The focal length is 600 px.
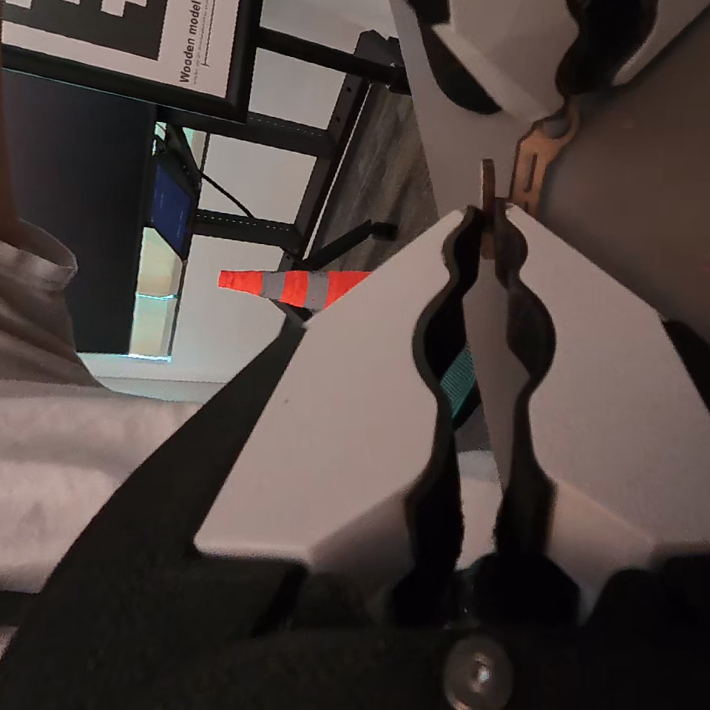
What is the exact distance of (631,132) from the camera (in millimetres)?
118

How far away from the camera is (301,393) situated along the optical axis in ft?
0.291

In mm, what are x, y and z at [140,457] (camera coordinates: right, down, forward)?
(-93, 42, 319)

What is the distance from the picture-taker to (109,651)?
6.7 centimetres

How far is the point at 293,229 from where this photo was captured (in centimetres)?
191.5

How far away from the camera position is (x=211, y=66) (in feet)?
2.186

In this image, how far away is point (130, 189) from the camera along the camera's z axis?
5.474 ft

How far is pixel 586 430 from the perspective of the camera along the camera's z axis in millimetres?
75

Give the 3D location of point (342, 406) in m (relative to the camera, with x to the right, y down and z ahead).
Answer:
(-0.001, 0.006, 0.085)

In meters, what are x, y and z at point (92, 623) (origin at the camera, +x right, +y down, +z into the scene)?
(-0.023, 0.024, 0.070)

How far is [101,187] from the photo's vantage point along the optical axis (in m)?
1.657

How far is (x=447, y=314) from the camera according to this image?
4.02 inches
